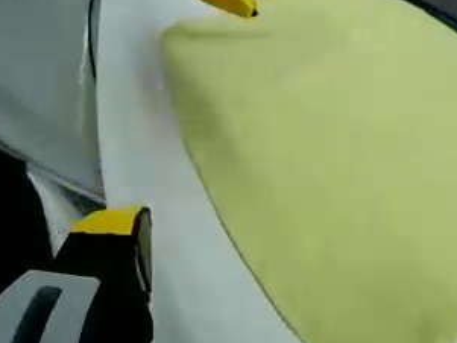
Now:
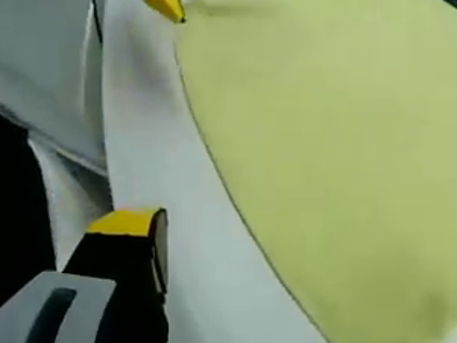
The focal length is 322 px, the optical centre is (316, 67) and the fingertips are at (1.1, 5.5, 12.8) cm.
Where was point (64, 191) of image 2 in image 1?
[65, 221]
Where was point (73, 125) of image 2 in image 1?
[72, 151]
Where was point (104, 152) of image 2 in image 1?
[100, 178]
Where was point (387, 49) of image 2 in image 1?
[377, 71]
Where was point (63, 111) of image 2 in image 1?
[61, 136]
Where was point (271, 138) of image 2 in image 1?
[260, 161]
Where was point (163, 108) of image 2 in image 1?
[156, 130]
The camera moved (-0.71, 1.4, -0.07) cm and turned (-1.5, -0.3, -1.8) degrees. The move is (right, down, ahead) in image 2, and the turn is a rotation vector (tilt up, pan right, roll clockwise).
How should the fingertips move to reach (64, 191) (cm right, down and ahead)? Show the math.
Same point in image 1: (65, 221)
Lens distortion: too large to triangulate
Depth by eye ~ 16.6 cm
Right of the camera ~ -18.2 cm
Down from the camera ~ 9.0 cm
From the fingertips = (right, down, depth) - fingertips = (-18.2, 9.0, 16.6) - (1.1, 5.5, 12.8) = (-19.3, 3.5, 3.8) cm
If I closed now, would that point be between the fingertips? no
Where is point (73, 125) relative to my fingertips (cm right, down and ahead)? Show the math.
Same point in image 1: (72, 151)
Lens distortion: too large to triangulate
Depth by eye ~ 21.1 cm
Right of the camera ~ -20.4 cm
Down from the camera ~ 4.8 cm
From the fingertips = (right, down, depth) - fingertips = (-20.4, 4.8, 21.1) - (1.1, 5.5, 12.8) = (-21.5, -0.7, 8.3) cm
If I closed now, would that point be between the fingertips? no
